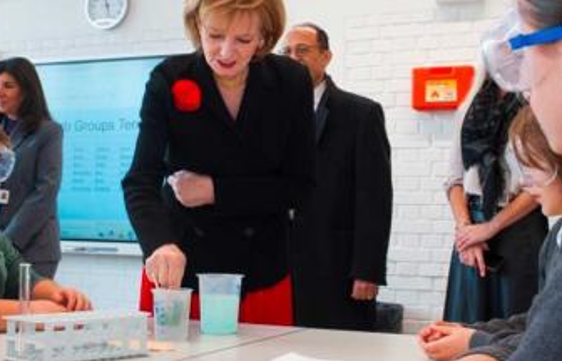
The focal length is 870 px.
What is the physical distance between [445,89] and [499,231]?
1.70 metres

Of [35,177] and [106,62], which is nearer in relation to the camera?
[35,177]

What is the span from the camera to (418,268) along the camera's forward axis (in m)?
4.35

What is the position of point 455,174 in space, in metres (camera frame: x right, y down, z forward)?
(0.59, -0.02, 3.02)

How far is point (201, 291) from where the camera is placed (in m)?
1.90

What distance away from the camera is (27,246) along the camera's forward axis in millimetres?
3327

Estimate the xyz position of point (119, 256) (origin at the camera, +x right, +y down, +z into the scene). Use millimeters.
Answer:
(-910, 430, 4869)

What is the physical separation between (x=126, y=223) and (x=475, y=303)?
2.58 m

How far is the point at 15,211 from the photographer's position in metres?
3.33

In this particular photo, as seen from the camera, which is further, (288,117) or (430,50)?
(430,50)

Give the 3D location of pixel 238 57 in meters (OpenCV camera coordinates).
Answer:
(-0.10, -0.29, 2.03)

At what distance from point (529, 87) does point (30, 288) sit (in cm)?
137

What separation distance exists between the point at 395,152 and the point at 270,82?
92.7 inches

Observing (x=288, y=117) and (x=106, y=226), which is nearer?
(x=288, y=117)

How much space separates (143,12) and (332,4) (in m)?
1.13

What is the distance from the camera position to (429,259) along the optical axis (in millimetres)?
4330

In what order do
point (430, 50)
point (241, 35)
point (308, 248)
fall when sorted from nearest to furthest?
point (241, 35)
point (308, 248)
point (430, 50)

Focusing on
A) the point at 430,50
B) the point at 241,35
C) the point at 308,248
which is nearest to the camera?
the point at 241,35

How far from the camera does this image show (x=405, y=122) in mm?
4400

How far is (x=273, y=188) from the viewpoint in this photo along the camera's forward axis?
2.05 m

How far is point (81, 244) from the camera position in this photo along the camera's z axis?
194 inches

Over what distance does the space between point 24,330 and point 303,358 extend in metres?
0.50

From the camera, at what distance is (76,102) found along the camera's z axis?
5.00 metres
